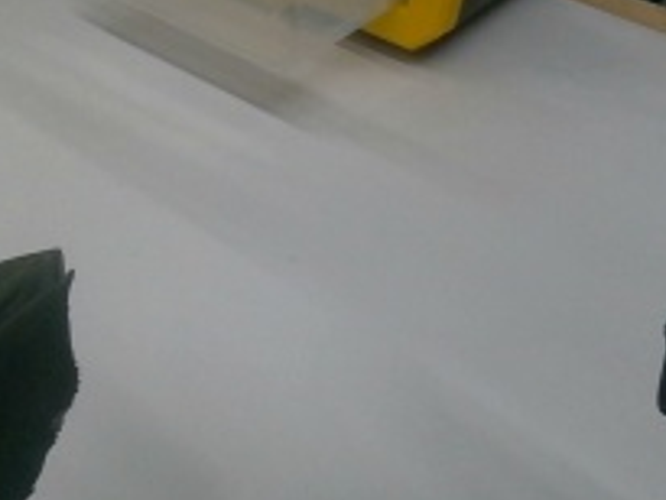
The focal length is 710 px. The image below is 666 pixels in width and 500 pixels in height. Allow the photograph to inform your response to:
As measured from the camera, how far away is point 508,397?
7.28 inches

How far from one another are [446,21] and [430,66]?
0.078ft

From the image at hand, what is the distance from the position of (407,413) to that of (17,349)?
0.120 m

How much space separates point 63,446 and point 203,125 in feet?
0.445

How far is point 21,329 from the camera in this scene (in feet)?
0.236

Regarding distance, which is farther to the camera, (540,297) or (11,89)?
(11,89)

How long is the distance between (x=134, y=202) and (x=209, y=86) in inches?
3.03

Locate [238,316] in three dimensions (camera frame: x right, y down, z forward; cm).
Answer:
(-2.6, 1.8, 19.2)

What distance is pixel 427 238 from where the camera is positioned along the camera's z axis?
0.747 ft

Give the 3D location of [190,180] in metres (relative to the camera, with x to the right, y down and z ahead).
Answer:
(-0.048, -0.023, 0.232)

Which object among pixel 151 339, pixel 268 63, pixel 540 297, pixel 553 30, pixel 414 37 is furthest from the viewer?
pixel 553 30

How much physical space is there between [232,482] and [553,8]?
31.8cm

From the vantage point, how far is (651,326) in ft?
0.698

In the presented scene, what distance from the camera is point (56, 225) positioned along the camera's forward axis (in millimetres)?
207

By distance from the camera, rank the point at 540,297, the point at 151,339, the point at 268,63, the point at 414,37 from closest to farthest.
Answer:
the point at 151,339
the point at 540,297
the point at 268,63
the point at 414,37

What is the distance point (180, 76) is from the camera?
0.279m

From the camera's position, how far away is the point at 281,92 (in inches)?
11.08

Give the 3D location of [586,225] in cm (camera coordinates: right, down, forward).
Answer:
(8.6, -0.8, 24.5)

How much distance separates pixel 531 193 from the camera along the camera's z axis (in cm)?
25.4

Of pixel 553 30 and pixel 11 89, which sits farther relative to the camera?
pixel 553 30

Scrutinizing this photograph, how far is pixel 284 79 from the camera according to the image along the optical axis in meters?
0.289

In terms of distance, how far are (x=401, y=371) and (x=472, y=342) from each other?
2.4 centimetres

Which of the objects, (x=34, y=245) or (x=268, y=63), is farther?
(x=268, y=63)
